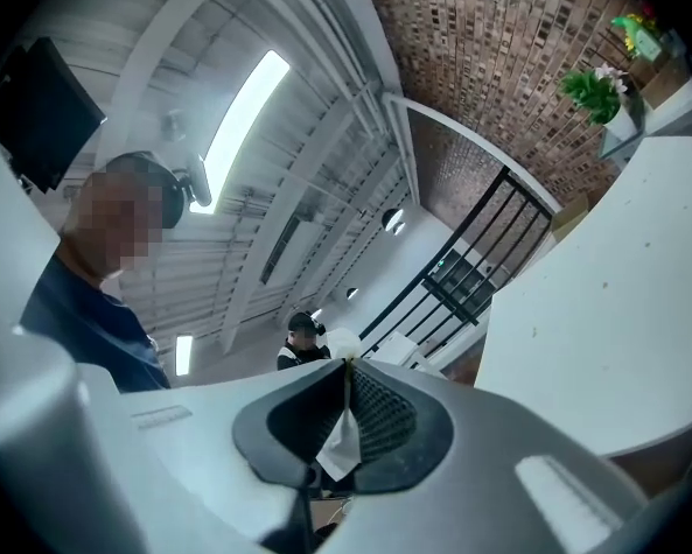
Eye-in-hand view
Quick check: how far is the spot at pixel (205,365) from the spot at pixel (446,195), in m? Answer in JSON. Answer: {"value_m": 6.10}
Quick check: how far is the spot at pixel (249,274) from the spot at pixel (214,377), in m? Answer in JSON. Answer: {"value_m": 2.33}
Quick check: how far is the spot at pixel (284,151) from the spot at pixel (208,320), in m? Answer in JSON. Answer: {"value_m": 2.93}
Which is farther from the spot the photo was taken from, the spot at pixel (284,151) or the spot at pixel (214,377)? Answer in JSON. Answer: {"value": "spot at pixel (214,377)"}
